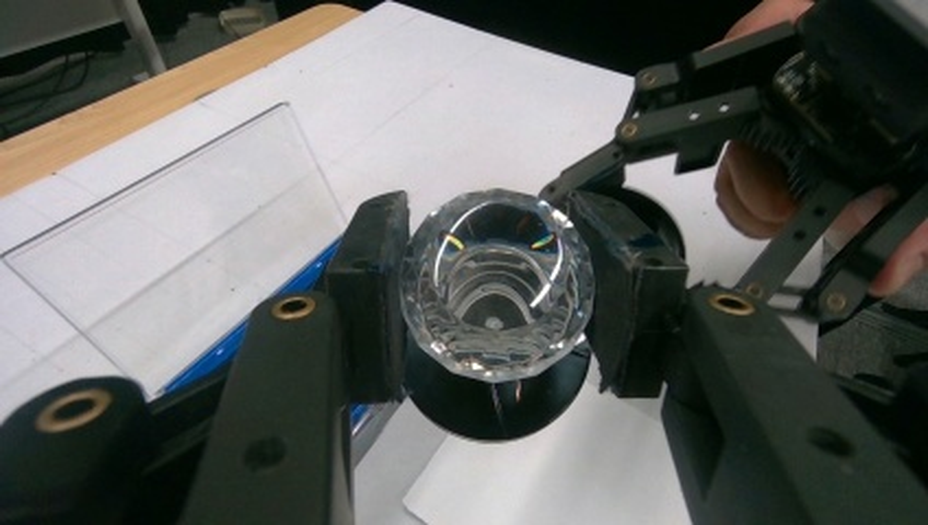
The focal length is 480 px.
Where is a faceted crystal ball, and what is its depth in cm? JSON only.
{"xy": [497, 267], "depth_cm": 9.9}
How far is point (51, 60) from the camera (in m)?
1.481
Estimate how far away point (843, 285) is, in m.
0.146
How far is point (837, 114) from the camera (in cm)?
15.5
